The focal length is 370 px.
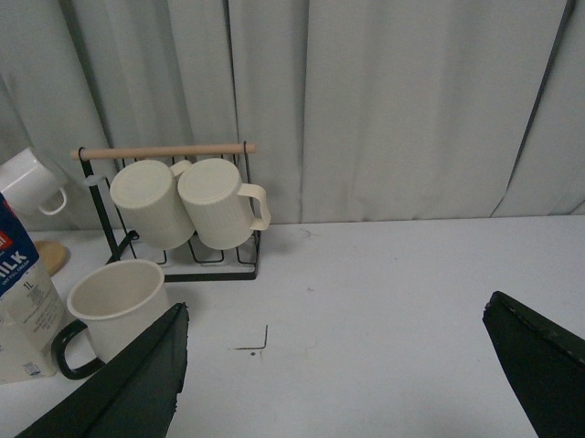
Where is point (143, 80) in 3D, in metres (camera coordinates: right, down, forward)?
(-0.198, -0.189, 0.478)

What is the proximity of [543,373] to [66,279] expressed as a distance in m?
0.601

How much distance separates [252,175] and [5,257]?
33.8 centimetres

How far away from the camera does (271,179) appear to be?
0.588 meters

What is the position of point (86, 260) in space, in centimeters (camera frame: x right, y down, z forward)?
(-32.7, 5.9, 57.3)

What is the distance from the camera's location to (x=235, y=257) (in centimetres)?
54.7

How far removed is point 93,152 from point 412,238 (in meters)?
0.495

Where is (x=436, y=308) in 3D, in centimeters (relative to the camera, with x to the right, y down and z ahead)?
(18.3, 11.0, 46.4)

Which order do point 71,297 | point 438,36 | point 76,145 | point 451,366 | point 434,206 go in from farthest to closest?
1. point 434,206
2. point 76,145
3. point 438,36
4. point 451,366
5. point 71,297

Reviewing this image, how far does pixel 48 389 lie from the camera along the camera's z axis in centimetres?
37.7

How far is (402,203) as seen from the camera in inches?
24.71

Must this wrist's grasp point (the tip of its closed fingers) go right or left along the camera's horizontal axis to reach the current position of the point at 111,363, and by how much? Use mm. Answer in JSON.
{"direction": "left", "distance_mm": 45}

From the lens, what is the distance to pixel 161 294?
37.7 cm

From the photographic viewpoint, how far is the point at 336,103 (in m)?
0.504

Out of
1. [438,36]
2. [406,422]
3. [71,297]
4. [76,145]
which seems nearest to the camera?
[406,422]

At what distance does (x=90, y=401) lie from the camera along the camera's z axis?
0.065 metres

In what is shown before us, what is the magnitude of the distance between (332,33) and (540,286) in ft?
1.438

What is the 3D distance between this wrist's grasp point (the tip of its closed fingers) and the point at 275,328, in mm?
356

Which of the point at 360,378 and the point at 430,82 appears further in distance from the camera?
the point at 430,82

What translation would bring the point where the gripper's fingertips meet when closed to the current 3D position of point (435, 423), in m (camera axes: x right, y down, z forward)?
(0.125, 0.165, 0.235)

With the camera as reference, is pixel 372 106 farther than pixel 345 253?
No

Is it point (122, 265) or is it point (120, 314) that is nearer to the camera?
point (120, 314)

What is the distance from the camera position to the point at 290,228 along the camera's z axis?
641mm

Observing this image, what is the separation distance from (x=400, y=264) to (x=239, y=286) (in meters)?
0.240

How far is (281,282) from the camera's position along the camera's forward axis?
515 mm

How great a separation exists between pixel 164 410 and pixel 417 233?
0.585m

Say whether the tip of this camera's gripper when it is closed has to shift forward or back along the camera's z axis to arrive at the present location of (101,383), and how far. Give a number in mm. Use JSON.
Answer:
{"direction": "back", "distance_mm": 31}
